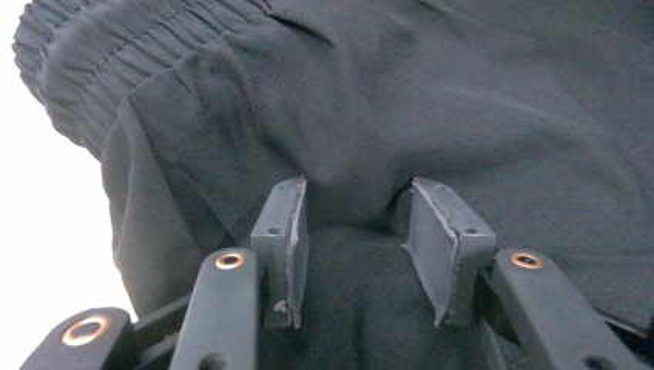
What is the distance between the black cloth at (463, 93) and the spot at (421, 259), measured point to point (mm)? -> approximately 95 millimeters
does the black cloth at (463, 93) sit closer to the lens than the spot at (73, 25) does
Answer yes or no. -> no
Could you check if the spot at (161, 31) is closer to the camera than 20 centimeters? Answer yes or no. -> yes
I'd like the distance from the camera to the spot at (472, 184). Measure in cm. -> approximately 13.5 centimeters
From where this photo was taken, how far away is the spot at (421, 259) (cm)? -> approximately 9.4 centimeters
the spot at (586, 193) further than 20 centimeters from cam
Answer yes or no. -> no
